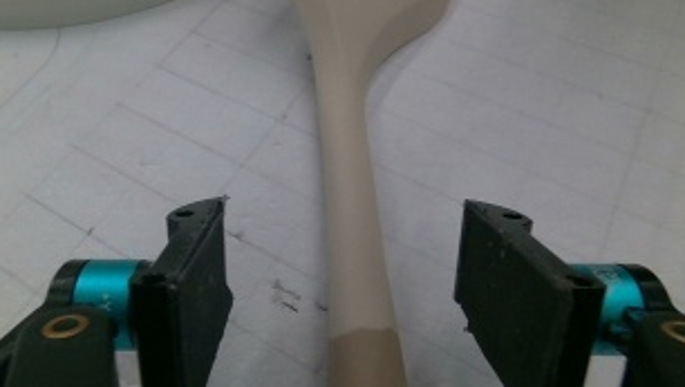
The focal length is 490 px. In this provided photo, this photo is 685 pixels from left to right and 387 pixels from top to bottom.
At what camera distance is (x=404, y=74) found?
0.530ft

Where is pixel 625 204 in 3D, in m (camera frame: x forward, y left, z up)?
(0.140, -0.077, -0.003)

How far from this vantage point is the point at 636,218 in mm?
138

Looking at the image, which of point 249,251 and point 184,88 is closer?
point 249,251

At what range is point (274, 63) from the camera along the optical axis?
16.2 centimetres

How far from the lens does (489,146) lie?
0.486 ft

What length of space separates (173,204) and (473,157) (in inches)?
3.42

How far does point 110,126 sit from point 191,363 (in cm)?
9.8

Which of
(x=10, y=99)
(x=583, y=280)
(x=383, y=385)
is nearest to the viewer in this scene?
(x=583, y=280)

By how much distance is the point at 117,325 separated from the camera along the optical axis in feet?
0.229

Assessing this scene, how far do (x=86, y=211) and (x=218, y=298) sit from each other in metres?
0.064

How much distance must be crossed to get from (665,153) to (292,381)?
0.125 meters

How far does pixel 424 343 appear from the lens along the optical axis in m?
0.116

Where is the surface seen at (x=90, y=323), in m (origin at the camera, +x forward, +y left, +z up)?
(0.063, 0.035, -0.018)

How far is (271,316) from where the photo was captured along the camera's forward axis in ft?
0.384

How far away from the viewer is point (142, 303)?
0.222ft

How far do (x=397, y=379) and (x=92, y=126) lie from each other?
0.378 feet

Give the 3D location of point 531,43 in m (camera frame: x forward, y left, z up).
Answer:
(0.172, -0.063, 0.050)

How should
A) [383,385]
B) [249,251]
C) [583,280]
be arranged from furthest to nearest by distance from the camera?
[249,251] → [383,385] → [583,280]

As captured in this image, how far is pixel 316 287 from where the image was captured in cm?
12.2

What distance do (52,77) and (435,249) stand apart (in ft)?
0.440

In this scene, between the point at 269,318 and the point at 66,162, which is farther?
the point at 66,162

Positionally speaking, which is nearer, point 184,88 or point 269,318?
point 269,318
